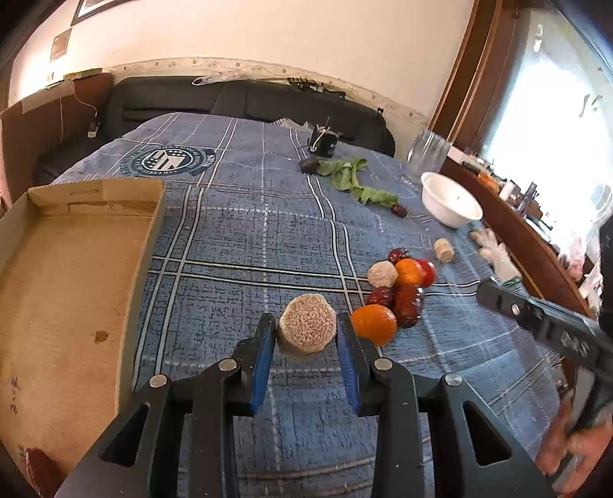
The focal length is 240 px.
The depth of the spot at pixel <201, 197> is 21.8 centimetres.
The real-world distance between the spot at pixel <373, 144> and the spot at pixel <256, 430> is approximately 138.8 centimetres.
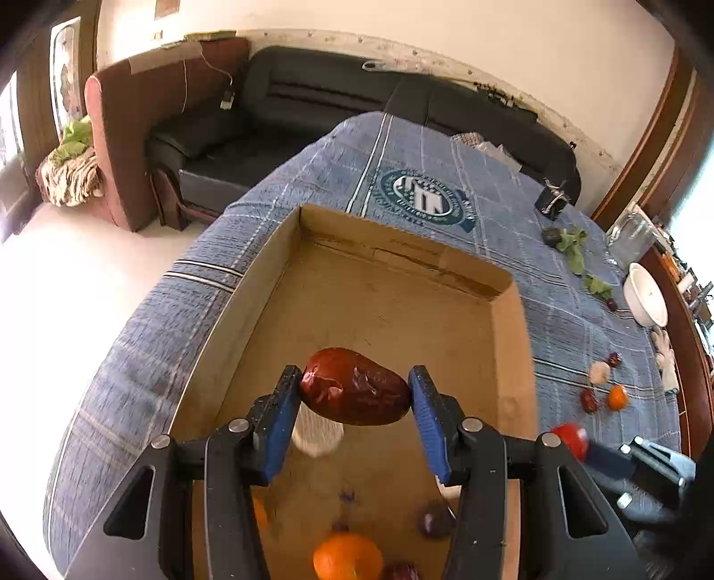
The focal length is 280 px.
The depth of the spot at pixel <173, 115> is 87.4 centimetres.
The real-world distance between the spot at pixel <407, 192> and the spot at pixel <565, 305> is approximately 25.5 centimetres.
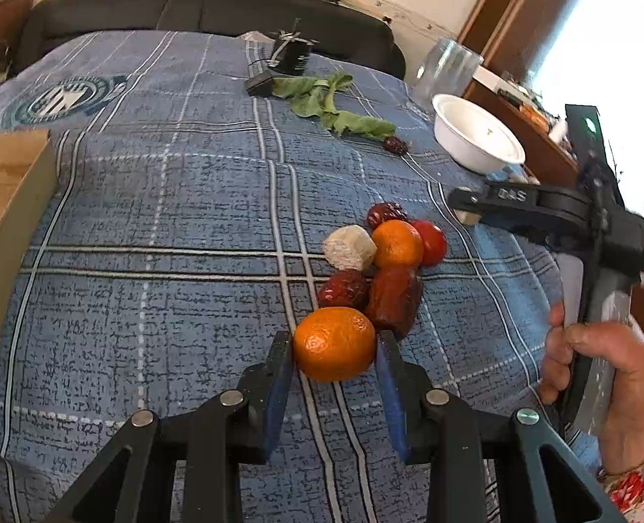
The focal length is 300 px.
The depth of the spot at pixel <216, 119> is 23.9 centimetres.
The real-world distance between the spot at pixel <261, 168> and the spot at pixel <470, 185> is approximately 23.9 centimetres.
